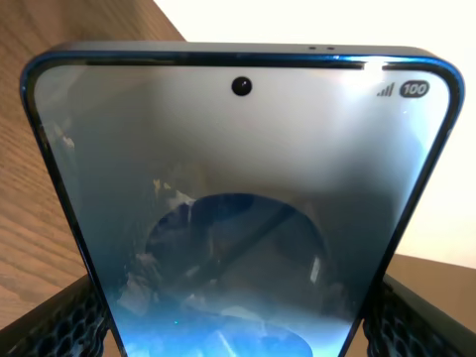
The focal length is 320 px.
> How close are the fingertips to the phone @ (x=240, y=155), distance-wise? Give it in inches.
2.0 inches
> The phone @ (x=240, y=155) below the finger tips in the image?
no
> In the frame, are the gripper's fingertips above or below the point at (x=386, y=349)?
above
